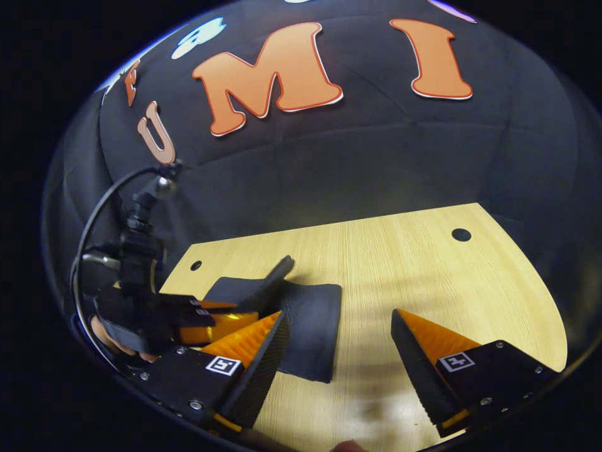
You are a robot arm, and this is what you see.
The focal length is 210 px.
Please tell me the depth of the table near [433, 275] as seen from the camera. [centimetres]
~35.1 cm
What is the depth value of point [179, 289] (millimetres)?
~607 mm
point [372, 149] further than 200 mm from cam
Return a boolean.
true
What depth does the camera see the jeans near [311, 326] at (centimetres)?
~33.7 cm
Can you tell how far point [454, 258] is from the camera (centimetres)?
~35.8 cm
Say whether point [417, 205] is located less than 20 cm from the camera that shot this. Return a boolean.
false
